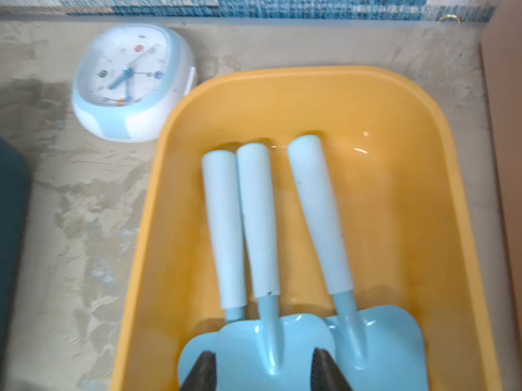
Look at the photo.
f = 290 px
Suppose the robot spins its wrist half a turn around the camera's viewing axis. Would the pale blue handle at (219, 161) then appear right or left of the pale blue shovel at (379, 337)?
A: right B: left
Answer: A: right
Which way would a fan aimed from the pale blue shovel at the pale blue handle push the air, right or left as seen by the camera?
A: left B: right
Answer: A: left
